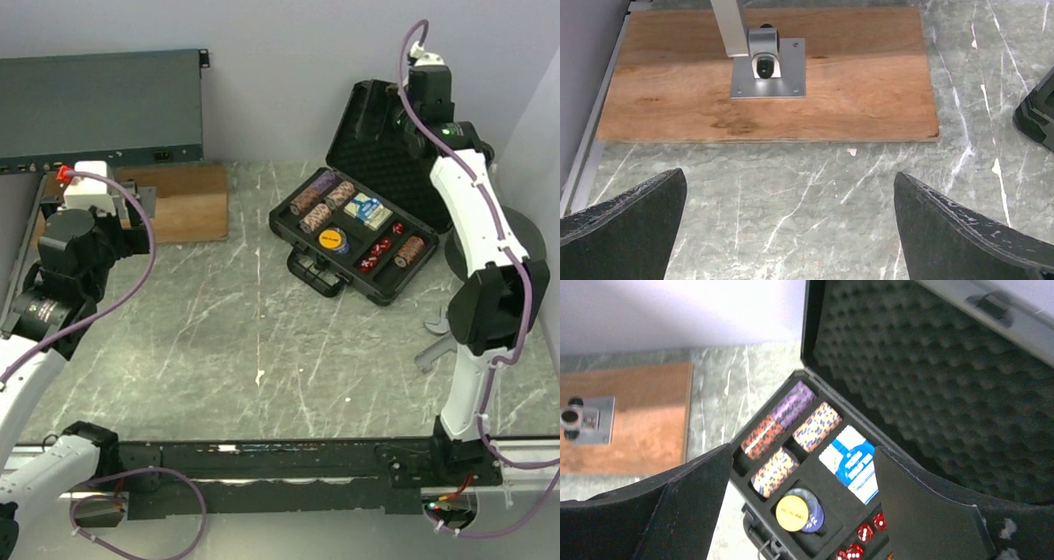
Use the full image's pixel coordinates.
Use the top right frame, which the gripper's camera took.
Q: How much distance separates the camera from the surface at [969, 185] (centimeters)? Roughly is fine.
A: 46 centimeters.
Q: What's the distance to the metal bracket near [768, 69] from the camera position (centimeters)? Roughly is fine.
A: 48 centimeters.
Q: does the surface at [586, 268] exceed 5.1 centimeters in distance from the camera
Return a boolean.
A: True
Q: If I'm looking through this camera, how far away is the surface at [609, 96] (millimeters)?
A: 515 millimeters.
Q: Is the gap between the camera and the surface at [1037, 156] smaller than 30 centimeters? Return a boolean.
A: False
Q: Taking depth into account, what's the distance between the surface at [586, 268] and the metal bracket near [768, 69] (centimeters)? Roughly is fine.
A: 41 centimeters.
